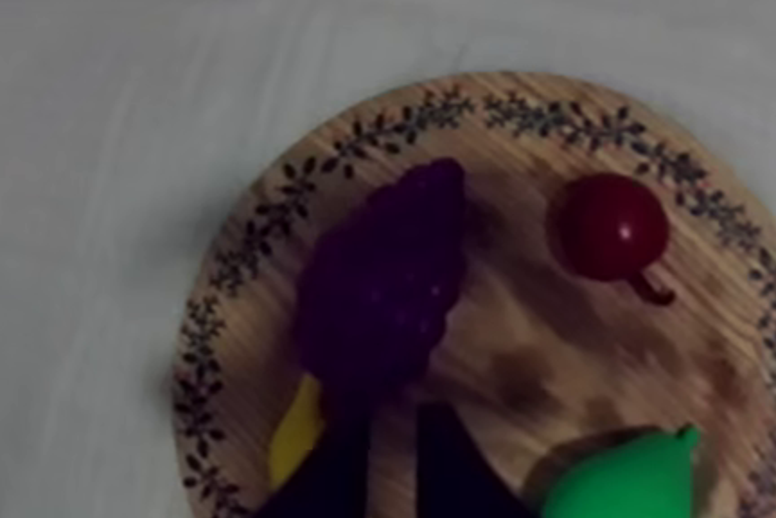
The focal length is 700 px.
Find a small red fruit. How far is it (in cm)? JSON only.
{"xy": [609, 225], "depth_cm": 27.6}
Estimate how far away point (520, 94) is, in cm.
32.2
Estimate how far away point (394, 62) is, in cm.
34.2
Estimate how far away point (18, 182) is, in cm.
35.2
